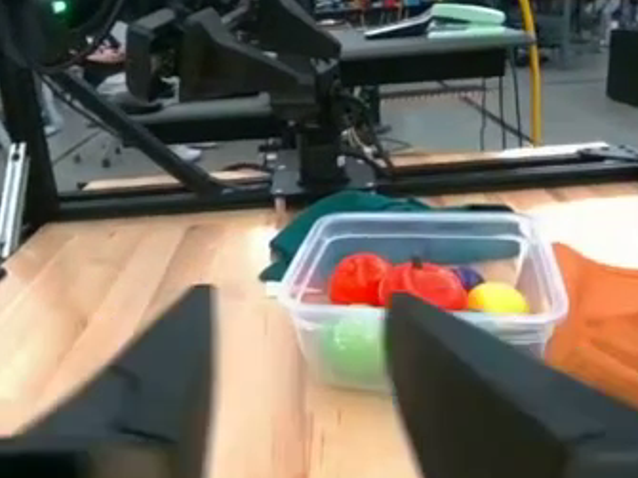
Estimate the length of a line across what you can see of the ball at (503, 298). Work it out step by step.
Actual size ≈ 3.5 cm
Edge pixels: (469, 298), (524, 298)
Size in pixels = 524 − 469 = 55 px
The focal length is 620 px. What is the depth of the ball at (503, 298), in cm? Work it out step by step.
Depth = focal length × actual size / size in pixels = 620 × 3.5 / 55 = 39.5 cm
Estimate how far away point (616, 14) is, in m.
4.62
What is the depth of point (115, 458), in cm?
4.2
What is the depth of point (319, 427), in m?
0.37
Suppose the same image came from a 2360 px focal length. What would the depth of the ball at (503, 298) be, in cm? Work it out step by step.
Depth = focal length × actual size / size in pixels = 2360 × 3.5 / 55 = 150.2 cm
